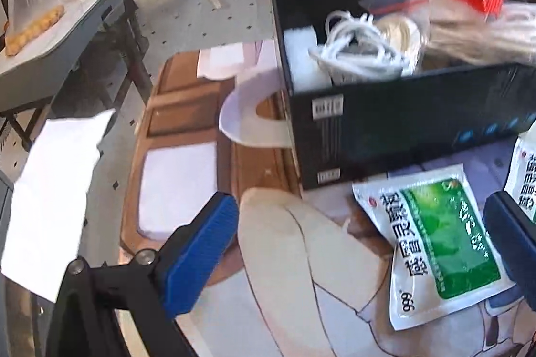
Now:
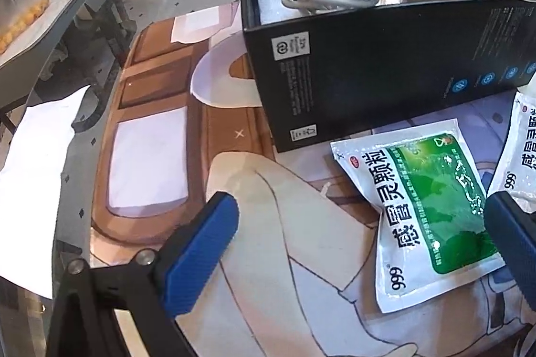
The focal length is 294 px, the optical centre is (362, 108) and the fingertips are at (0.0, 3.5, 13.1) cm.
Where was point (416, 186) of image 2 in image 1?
[425, 224]
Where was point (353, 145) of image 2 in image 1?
[371, 187]
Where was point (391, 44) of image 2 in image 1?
[410, 104]
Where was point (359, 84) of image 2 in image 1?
[380, 136]
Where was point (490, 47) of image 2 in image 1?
[495, 103]
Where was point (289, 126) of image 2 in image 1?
[316, 169]
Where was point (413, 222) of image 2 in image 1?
[422, 255]
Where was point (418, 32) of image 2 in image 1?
[433, 93]
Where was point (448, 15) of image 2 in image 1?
[460, 79]
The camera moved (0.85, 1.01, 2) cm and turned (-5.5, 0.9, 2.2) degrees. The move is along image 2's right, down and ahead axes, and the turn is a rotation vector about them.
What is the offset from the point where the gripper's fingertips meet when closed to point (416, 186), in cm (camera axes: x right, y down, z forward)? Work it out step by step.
Same point in image 1: (425, 224)
Lens distortion: small
Without the rotation = (425, 224) rotated by (5.5, -0.9, -2.2) degrees = (422, 190)
Parallax in x = 422 - 416 = 6 px, too small to triangulate
Depth by eye: about 12.5 cm
Right of the camera: about 2.4 cm
Down from the camera: about 3.5 cm
Offset = (right, down, depth) - fingertips = (2.4, 3.5, 12.5) - (0.0, 3.5, 13.1) = (2.4, 0.0, -0.6) cm
Between the fingers? maybe
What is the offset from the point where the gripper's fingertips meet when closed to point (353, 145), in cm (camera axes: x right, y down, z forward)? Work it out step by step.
Same point in image 1: (371, 187)
Lens distortion: small
Without the rotation = (371, 187) rotated by (5.5, -0.9, -2.2) degrees = (369, 157)
Parallax in x = 369 - 353 = 16 px
Pixels from centre = 369 - 362 = 7 px
Depth = (focal length * move right - pixels from centre * move ahead) / parallax = (294 * 0.85 - 7 * 2) / 16 = (249.9 - 14) / 16 = 235.9 / 16 = 14.7 cm
Right of the camera = (x - centre x) * depth / focal length = (353 - 362) * 14.7 / 294 = -0.4 cm
Down from the camera = (y - centre y) * depth / focal length = (145 - 108) * 14.7 / 294 = 1.8 cm
Offset = (right, down, depth) - fingertips = (-0.4, 1.8, 14.7) - (0.0, 3.5, 13.1) = (-0.4, -1.7, 1.6) cm
Between the fingers? no
